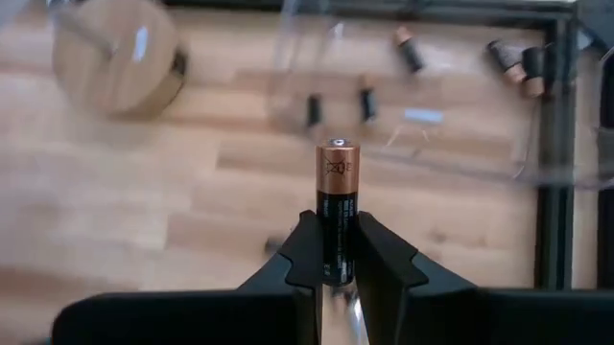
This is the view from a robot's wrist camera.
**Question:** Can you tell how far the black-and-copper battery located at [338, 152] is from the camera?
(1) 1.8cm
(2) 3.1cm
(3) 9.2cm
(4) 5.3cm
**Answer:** 3

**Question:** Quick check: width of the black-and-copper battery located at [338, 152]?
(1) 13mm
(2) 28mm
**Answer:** 1

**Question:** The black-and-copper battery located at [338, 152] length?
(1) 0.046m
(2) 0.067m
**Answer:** 1

